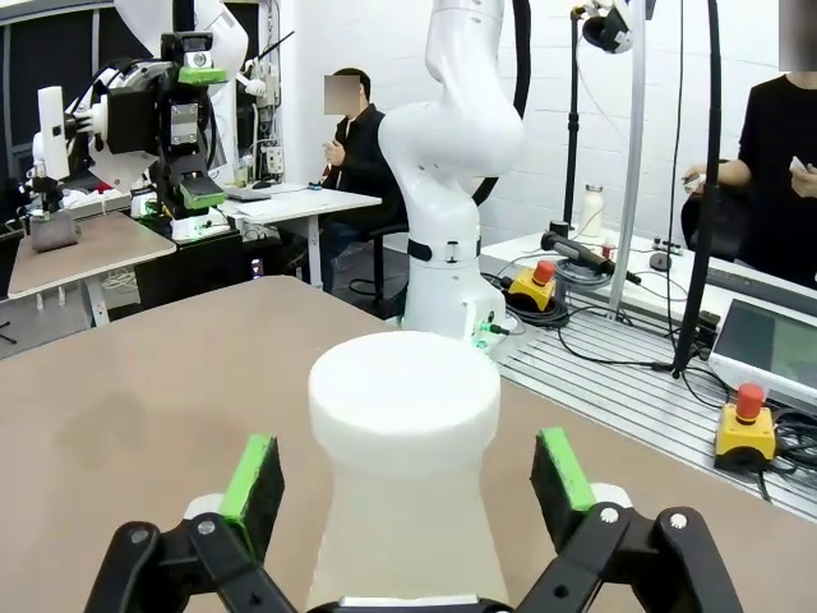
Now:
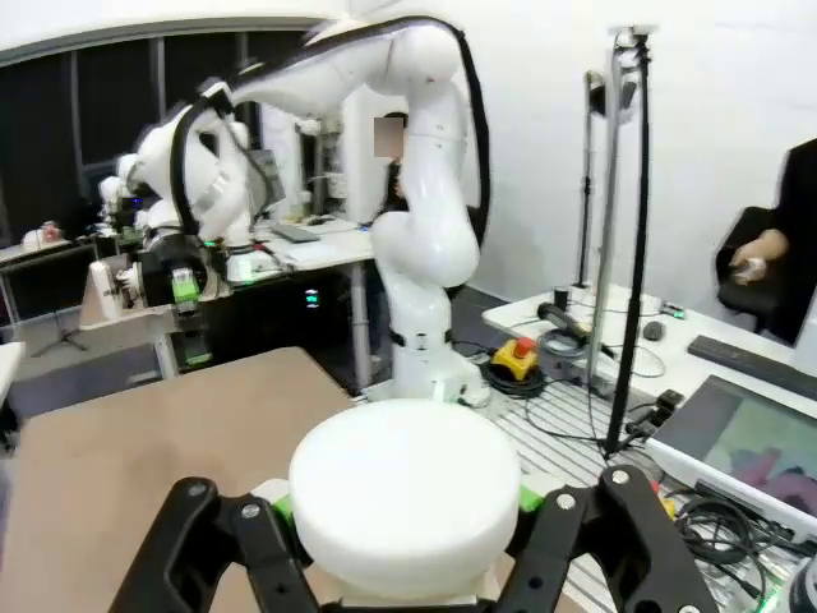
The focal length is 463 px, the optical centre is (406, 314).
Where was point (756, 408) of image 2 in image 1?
[788, 326]
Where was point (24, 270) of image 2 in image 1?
out of view
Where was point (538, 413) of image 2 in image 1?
[573, 342]
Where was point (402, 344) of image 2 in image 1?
[427, 257]
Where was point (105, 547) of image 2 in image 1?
[43, 557]
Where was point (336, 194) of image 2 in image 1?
[274, 169]
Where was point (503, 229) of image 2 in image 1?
hidden
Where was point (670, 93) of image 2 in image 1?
[630, 51]
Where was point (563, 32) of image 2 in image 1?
out of view
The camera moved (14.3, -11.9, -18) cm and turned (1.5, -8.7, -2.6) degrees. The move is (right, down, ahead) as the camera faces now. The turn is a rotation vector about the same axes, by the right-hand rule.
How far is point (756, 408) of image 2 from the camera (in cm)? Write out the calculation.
In image 1: (788, 326)
Lens distortion: too large to triangulate
Estimated depth: about 76.8 cm
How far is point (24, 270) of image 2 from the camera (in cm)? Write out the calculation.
In image 1: out of view, so can't triangulate
Estimated depth: about 305.1 cm
